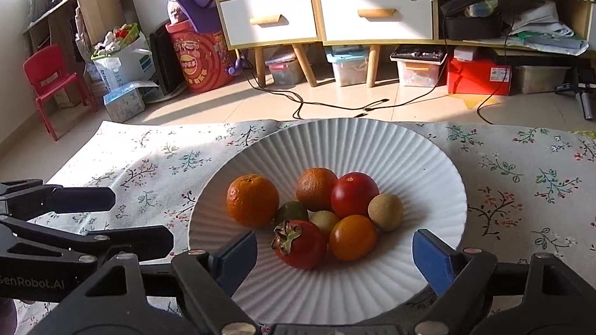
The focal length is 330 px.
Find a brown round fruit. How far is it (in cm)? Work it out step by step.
Pixel: (384, 211)
Edges: (375, 197), (399, 225)
Span in pixels = sqrt((399 - 375)**2 + (225 - 197)**2) = 37 px
True span ~ 2.6 cm
Depth = focal length * true span / span in pixels = 330 * 2.6 / 37 = 23.2 cm
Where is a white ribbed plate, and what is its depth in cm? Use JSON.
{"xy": [425, 168], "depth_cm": 25.8}
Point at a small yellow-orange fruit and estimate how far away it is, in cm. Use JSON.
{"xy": [353, 237], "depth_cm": 21.8}
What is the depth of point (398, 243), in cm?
22.2
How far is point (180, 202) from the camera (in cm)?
31.9
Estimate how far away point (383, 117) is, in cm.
101.2
